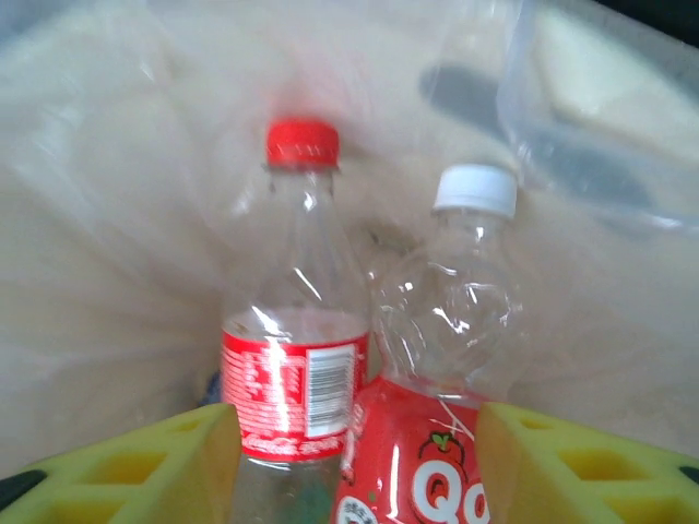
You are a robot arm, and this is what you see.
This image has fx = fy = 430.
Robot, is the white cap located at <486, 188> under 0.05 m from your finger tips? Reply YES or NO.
NO
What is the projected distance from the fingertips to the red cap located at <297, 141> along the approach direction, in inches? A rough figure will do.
Close to 4 in.
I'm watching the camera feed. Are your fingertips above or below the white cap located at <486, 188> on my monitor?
The fingertips appear below the white cap located at <486, 188> in the picture.
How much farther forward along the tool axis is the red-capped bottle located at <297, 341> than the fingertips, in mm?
It's 61 mm.
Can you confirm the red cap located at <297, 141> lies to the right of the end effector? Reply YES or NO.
NO
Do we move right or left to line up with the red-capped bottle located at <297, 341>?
I'd say left.
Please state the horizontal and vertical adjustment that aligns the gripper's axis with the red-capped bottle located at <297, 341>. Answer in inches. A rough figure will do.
It's 1 in to the left and 1 in down in the gripper's frame.
